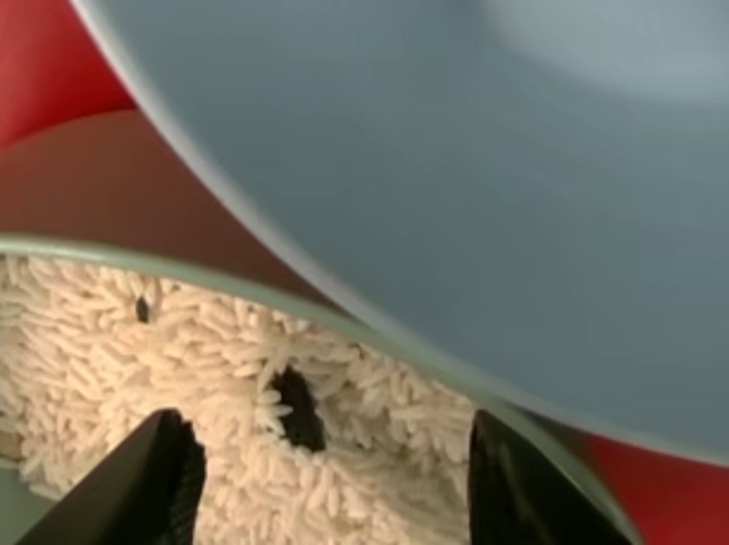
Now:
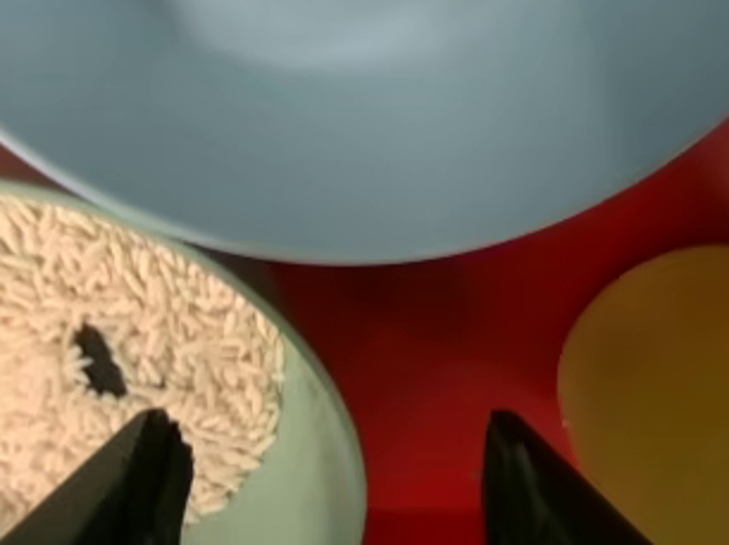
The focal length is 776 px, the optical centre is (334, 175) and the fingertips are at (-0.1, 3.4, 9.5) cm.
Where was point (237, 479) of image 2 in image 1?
out of view
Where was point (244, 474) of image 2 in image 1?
out of view
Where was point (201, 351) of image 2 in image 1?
[424, 417]
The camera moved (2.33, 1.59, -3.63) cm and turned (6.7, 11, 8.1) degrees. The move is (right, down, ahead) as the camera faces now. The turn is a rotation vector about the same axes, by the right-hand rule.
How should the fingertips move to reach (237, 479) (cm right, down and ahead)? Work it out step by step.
Same point in image 1: out of view, so can't triangulate
Depth by eye ≈ 16.2 cm
Right of the camera = (x − centre x) × depth / focal length = (237 − 334) × 16.2 / 776 = -2.0 cm
Down from the camera = (y − centre y) × depth / focal length = (479 − 175) × 16.2 / 776 = 6.3 cm
Offset = (right, down, depth) − fingertips = (-2.0, 6.3, 16.2) − (-0.1, 3.4, 9.5) = (-1.9, 2.9, 6.7) cm
Would closing now pinch that exact spot? no
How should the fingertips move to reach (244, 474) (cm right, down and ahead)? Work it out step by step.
Same point in image 1: out of view, so can't triangulate
Depth by eye ≈ 16.2 cm
Right of the camera = (x − centre x) × depth / focal length = (244 − 334) × 16.2 / 776 = -1.9 cm
Down from the camera = (y − centre y) × depth / focal length = (474 − 175) × 16.2 / 776 = 6.2 cm
Offset = (right, down, depth) − fingertips = (-1.9, 6.2, 16.2) − (-0.1, 3.4, 9.5) = (-1.8, 2.8, 6.7) cm
Would closing now pinch that exact spot? no
